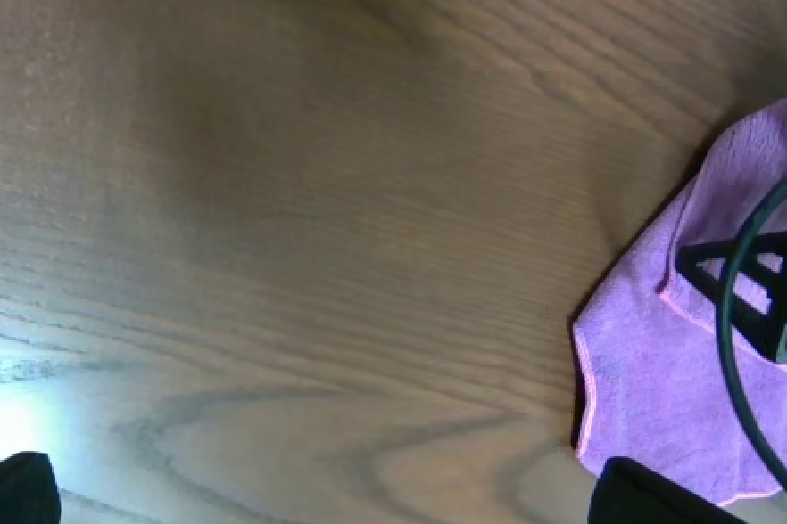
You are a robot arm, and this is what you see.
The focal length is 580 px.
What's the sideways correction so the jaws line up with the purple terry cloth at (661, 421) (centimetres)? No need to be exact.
right: 22

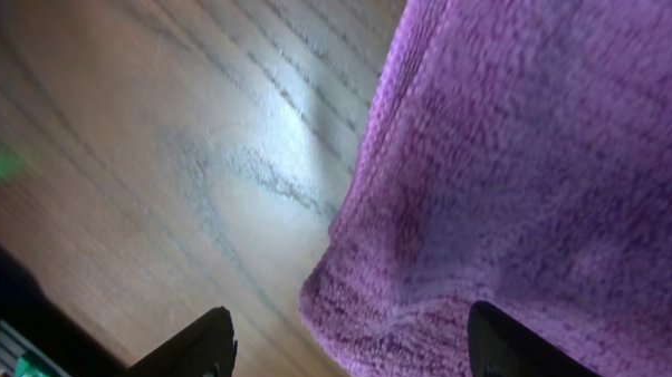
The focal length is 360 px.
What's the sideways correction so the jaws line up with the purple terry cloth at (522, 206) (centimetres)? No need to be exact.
right: 4

